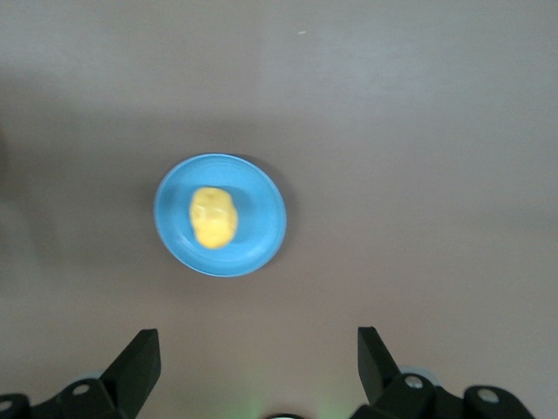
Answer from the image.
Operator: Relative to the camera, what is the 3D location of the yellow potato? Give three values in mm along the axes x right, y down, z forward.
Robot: -96, 10, 478
